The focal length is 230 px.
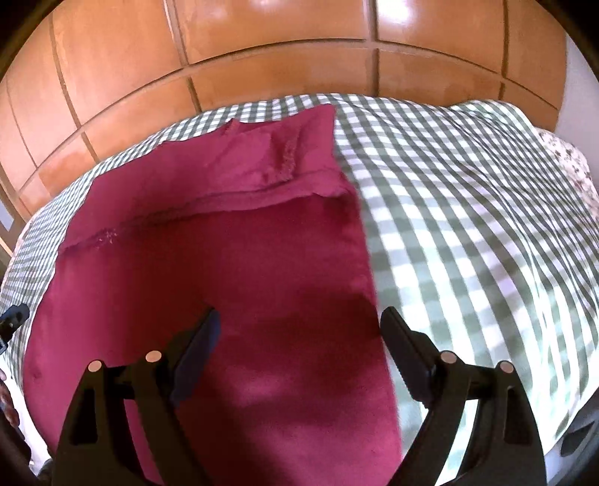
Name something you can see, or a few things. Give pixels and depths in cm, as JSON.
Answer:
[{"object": "checked cover", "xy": [468, 224], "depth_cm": 15.9}]

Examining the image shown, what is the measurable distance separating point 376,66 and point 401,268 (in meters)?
0.457

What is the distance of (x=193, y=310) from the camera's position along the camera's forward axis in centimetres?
13.7

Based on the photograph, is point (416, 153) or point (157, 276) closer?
point (157, 276)

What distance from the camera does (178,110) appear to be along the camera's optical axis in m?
0.399

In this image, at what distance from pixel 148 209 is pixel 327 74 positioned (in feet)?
1.379

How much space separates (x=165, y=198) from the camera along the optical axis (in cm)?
20.4

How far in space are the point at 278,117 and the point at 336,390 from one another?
14.78 inches

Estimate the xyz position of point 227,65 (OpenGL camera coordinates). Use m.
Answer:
(-0.144, 0.373, -0.339)

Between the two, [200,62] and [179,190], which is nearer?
[179,190]

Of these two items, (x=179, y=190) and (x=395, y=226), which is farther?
(x=179, y=190)

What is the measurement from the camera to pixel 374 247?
15.3 cm

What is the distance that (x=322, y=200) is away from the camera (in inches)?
7.03

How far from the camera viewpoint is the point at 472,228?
155 millimetres

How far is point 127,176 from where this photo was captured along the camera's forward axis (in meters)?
0.234

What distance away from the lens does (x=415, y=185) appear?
0.196m

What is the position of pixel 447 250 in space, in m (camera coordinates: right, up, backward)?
(0.113, -0.001, -0.145)

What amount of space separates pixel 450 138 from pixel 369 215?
25.0 cm
